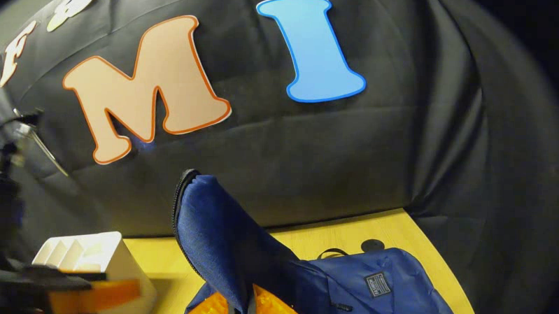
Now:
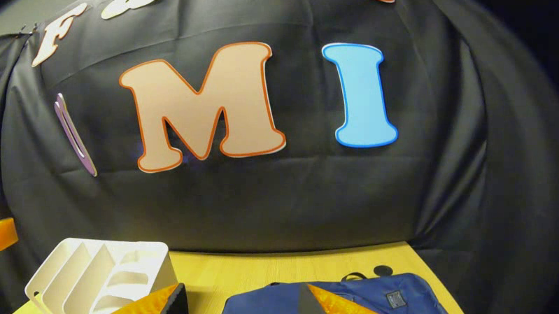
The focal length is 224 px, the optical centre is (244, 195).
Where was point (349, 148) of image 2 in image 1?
[307, 104]
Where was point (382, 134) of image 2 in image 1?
[345, 84]
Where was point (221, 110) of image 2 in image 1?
[156, 89]
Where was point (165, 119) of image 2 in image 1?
[107, 110]
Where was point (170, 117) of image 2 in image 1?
[111, 107]
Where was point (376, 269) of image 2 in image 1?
[364, 244]
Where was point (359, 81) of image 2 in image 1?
[305, 31]
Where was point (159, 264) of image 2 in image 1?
[110, 254]
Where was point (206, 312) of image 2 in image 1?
[175, 300]
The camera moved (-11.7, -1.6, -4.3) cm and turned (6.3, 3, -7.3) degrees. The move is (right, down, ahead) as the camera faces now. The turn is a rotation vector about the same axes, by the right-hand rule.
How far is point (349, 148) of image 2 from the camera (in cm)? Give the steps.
In image 1: (307, 104)
Lens distortion: too large to triangulate
Estimated depth ≈ 46.1 cm
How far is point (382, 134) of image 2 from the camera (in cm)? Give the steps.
In image 1: (345, 84)
Lens distortion: too large to triangulate
Estimated depth ≈ 43.7 cm
